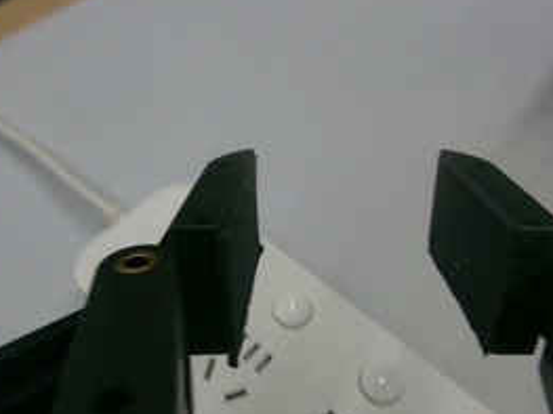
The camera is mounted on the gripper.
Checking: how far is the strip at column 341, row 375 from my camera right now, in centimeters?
Around 16.0 centimeters.
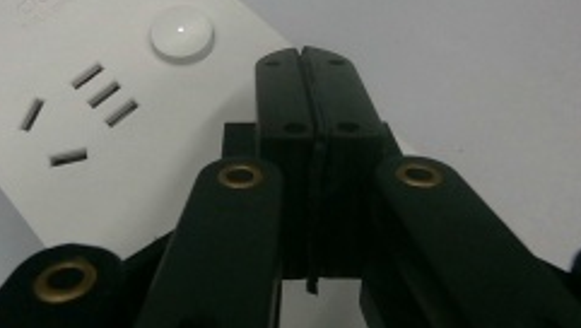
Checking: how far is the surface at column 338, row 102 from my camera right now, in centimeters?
Around 9.3 centimeters.
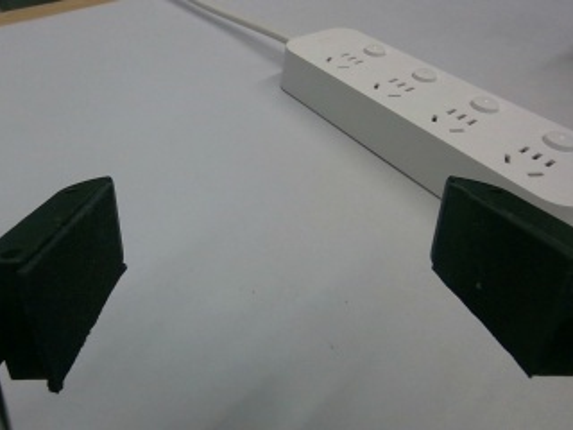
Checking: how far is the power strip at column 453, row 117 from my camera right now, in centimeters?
Around 22.4 centimeters.
